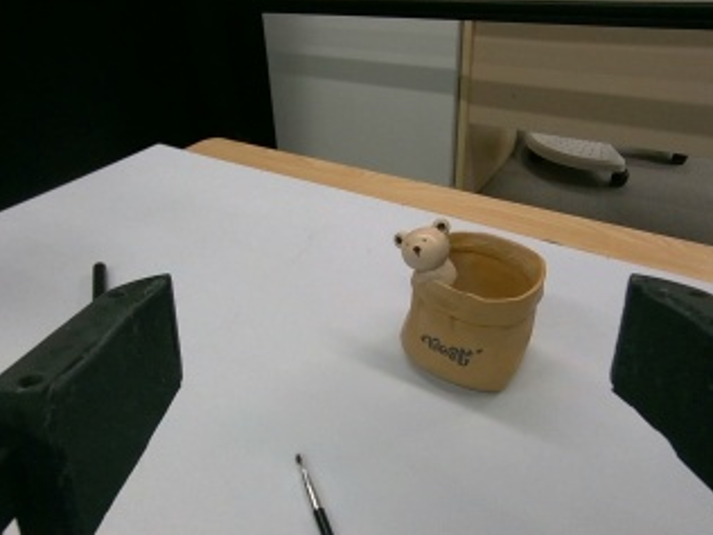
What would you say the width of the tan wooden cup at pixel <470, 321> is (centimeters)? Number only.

7.0

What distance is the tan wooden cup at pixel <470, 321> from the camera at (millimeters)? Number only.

275

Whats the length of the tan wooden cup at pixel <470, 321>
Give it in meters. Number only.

0.098

